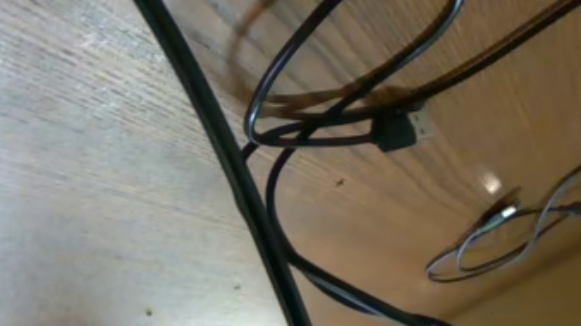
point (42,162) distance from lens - 183 mm
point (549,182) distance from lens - 406 mm
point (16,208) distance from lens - 199 mm
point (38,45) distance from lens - 147 mm
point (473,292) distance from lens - 677 mm
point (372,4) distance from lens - 175 mm
